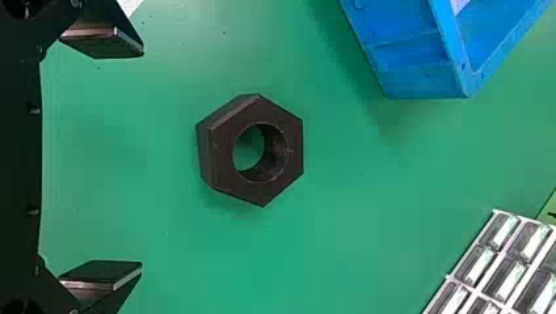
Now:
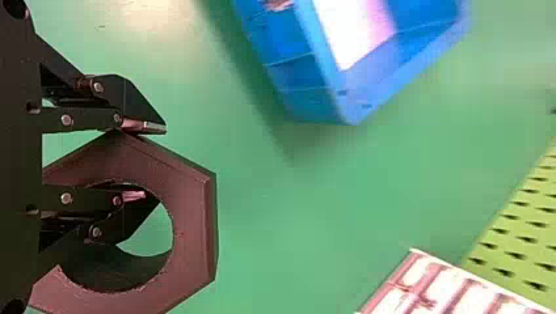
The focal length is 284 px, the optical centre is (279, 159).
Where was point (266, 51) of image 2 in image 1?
[366, 33]
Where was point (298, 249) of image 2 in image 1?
[396, 221]
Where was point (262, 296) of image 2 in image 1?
[369, 268]
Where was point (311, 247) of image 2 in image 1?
[407, 218]
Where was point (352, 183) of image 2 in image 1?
[439, 153]
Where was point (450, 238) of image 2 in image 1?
[527, 196]
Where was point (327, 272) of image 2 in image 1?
[420, 240]
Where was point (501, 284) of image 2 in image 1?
out of view
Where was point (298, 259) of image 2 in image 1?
[396, 231]
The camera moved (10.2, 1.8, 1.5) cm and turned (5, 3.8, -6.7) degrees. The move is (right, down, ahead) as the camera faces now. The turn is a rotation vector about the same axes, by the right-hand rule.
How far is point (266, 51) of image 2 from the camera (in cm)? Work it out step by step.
Match in image 1: (366, 33)
Lens distortion: small
Corrected for the turn = (366, 33) rotated by (-5, -3.8, 6.7) degrees = (355, 73)
Disparity in x = 355 − 266 = 89 px
Pixels from centre = 355 − 279 = 76 px
Depth = (focal length × move right − pixels from centre × move ahead) ÷ disparity = (284 × 10.2 − 76 × 1.5) ÷ 89 = (2896.8 − 114) ÷ 89 = 2782.8 ÷ 89 = 31.3 cm
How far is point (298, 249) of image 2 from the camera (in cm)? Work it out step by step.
Match in image 1: (396, 221)
Lens distortion: small
Corrected for the turn = (396, 221) rotated by (-5, -3.8, 6.7) degrees = (368, 258)
Disparity in x = 368 − 298 = 70 px
Pixels from centre = 368 − 279 = 89 px
Depth = (focal length × move right − pixels from centre × move ahead) ÷ disparity = (284 × 10.2 − 89 × 1.5) ÷ 70 = (2896.8 − 133.5) ÷ 70 = 2763.3 ÷ 70 = 39.5 cm
